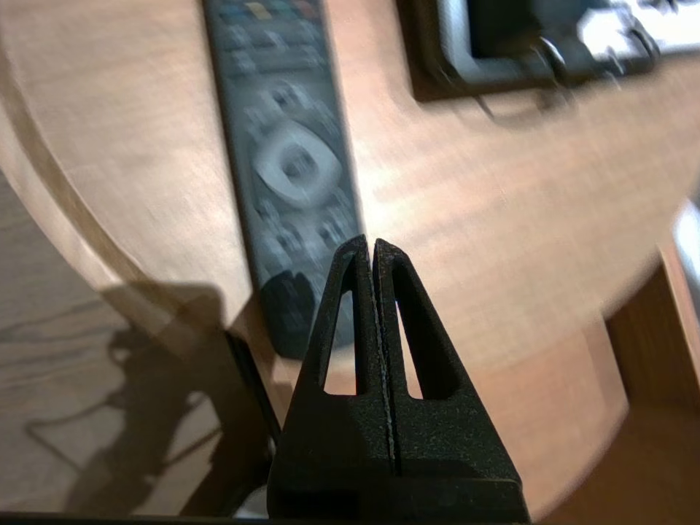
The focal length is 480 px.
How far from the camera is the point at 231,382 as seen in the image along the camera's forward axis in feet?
2.61

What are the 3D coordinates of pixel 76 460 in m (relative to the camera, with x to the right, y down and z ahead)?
(-0.439, 0.317, 0.725)

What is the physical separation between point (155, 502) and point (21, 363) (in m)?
0.31

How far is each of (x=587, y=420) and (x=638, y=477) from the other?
0.141 ft

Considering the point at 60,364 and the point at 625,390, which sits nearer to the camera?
the point at 625,390

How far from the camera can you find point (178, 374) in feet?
2.54

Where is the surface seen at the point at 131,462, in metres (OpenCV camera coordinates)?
(-0.358, 0.326, 0.744)

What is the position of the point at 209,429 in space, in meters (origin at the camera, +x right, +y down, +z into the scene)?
(-0.239, 0.282, 0.780)

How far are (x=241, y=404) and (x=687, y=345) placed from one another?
672 millimetres

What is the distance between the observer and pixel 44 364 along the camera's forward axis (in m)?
0.72

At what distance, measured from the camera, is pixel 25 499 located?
0.70 m

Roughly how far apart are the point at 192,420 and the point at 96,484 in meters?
0.17

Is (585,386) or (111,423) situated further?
(111,423)

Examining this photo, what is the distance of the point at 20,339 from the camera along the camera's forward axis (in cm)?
71.3

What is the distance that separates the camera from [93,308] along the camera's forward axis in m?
0.75

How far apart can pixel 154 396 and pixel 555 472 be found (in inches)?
25.43

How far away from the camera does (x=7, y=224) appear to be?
28.15 inches

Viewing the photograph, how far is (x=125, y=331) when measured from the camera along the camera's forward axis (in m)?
0.76

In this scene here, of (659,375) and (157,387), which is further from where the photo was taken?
(157,387)

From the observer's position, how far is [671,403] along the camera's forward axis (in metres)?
0.31

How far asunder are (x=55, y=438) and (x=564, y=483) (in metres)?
0.74
